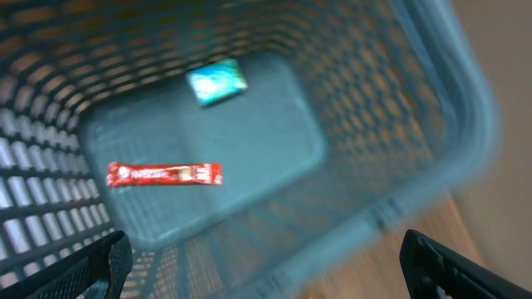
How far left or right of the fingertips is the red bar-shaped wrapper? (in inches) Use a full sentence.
Seen from the wrist camera, the red bar-shaped wrapper is offset from the fingertips by 6.0 inches left.
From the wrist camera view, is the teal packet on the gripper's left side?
Yes
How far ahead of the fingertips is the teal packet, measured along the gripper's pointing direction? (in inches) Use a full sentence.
Along where the gripper points, the separation between its tips and the teal packet is 13.9 inches.
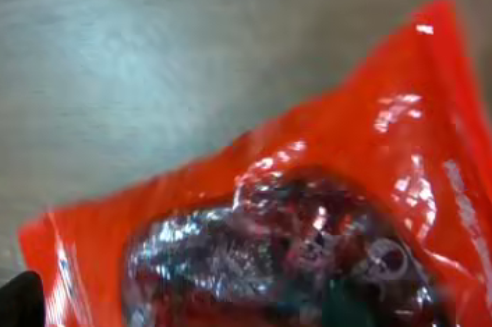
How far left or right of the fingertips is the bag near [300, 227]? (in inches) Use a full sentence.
Seen from the wrist camera, the bag near [300, 227] is offset from the fingertips by 1.1 inches right.
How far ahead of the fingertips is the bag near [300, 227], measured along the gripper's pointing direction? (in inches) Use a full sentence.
Along where the gripper points, the separation between its tips and the bag near [300, 227] is 0.8 inches.
